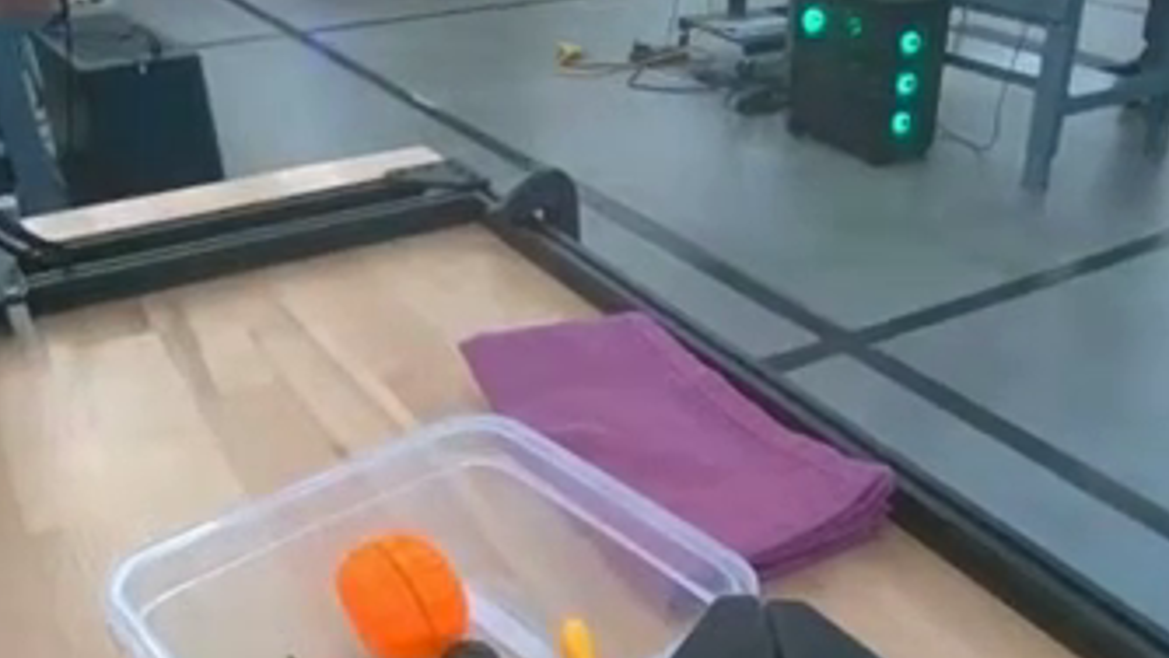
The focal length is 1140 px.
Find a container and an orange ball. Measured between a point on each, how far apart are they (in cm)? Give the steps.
Container: at (561, 544), depth ≈ 45.0 cm
Orange ball: at (404, 600), depth ≈ 41.0 cm
Offset in the image plane ≈ 5.6 cm
Depth offset = 45.0 − 41.0 = 4.0 cm
Total distance = √(offset in the image plane² + depth offset²) = √(5.6² + 4.0²) = 6.9 cm
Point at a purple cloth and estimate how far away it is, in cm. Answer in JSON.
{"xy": [589, 379], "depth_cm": 60.0}
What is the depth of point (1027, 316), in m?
2.646
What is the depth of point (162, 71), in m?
2.296
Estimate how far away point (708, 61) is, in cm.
420.9
